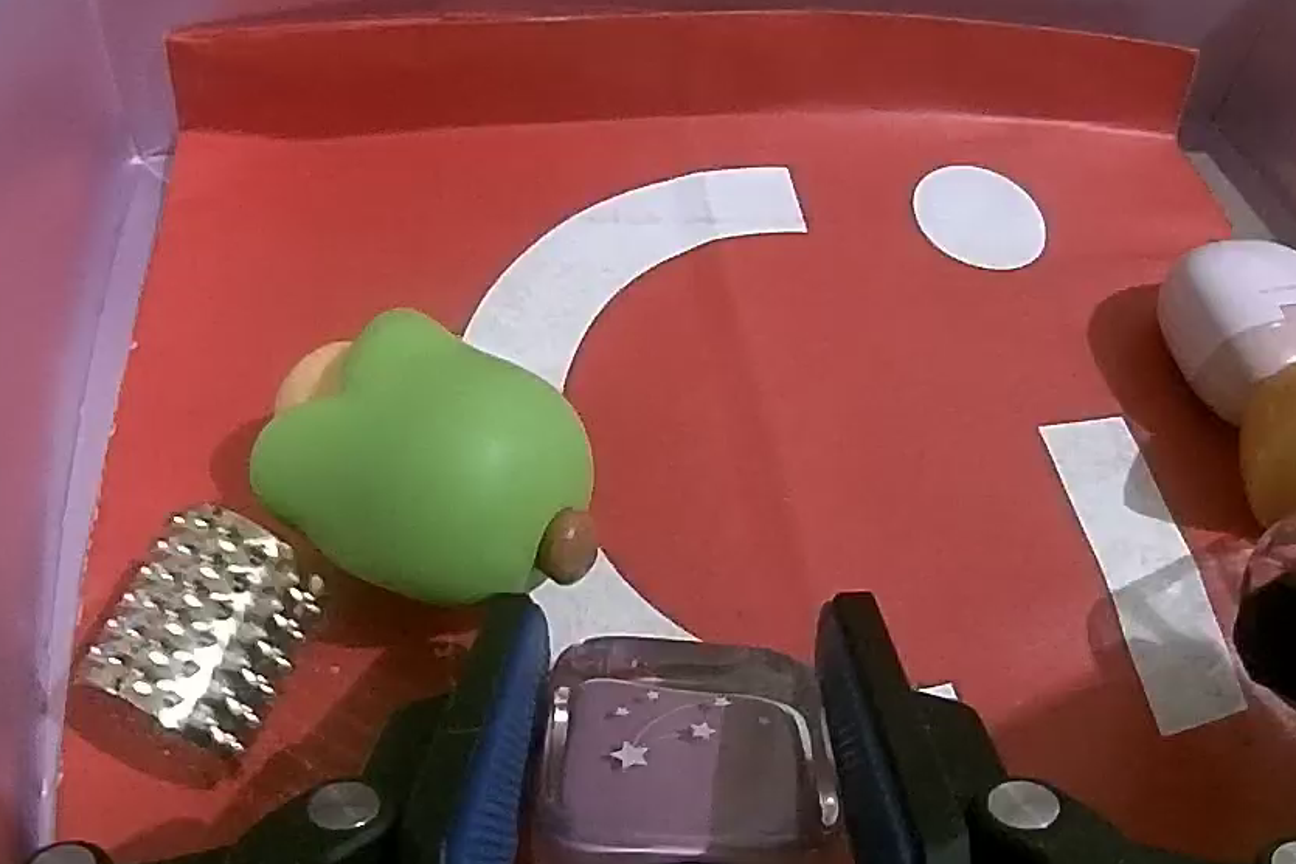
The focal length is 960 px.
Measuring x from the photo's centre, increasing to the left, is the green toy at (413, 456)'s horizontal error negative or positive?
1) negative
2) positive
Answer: 2
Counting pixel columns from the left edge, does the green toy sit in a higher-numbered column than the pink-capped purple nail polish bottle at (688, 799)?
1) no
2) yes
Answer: 1
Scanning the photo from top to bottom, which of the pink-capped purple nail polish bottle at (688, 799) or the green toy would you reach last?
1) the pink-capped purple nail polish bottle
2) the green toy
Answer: 1
